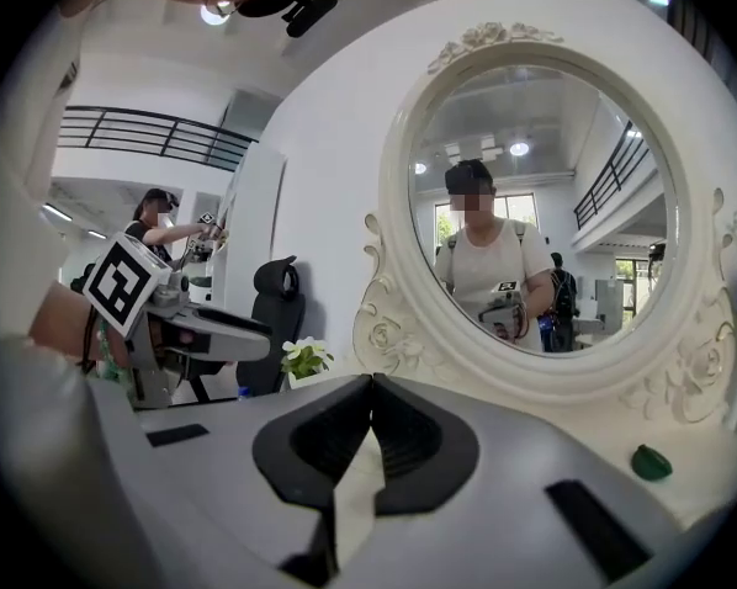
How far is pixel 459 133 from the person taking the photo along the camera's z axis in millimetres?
272

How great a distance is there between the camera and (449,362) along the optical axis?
0.841 feet

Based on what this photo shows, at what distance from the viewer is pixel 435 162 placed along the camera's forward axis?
29.7 centimetres

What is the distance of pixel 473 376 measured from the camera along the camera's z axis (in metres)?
0.23

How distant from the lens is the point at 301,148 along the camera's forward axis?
88.4 cm

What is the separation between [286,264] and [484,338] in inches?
25.44

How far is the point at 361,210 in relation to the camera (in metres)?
0.51

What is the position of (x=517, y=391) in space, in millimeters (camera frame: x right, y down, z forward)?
(186, 126, 184)

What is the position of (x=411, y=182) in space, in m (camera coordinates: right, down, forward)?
(0.079, -0.210, 0.310)

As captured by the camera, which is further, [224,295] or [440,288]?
[224,295]

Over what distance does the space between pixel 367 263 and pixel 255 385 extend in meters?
0.61

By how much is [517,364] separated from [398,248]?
241 mm

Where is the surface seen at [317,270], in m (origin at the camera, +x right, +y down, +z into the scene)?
(-0.187, -0.087, 0.665)

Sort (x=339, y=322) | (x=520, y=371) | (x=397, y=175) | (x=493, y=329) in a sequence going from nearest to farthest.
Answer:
(x=520, y=371), (x=493, y=329), (x=397, y=175), (x=339, y=322)

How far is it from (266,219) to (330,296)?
0.79m

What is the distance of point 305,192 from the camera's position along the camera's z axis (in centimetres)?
78.1

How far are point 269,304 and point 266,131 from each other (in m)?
3.04

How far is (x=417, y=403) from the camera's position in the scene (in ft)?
0.23

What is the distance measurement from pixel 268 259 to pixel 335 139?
756 millimetres

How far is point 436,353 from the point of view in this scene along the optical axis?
0.27 meters

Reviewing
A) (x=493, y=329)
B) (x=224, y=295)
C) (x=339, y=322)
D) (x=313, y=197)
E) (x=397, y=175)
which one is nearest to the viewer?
(x=493, y=329)

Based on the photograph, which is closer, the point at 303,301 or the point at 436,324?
the point at 436,324

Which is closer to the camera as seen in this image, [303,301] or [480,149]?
[480,149]
